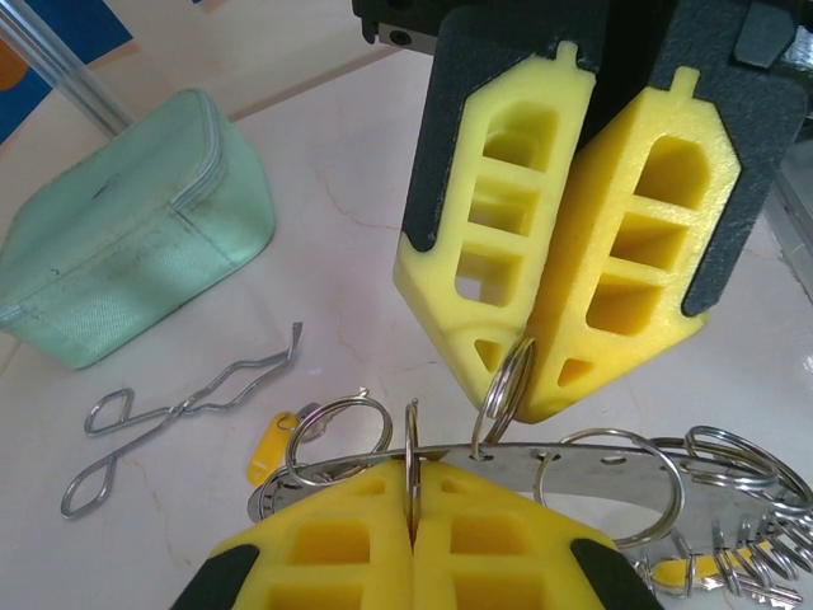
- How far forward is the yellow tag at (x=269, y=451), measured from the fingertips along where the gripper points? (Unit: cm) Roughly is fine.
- 17 cm along the approach axis.
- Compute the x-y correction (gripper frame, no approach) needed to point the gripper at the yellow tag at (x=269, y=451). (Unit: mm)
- Shift 90 mm left and 149 mm down.
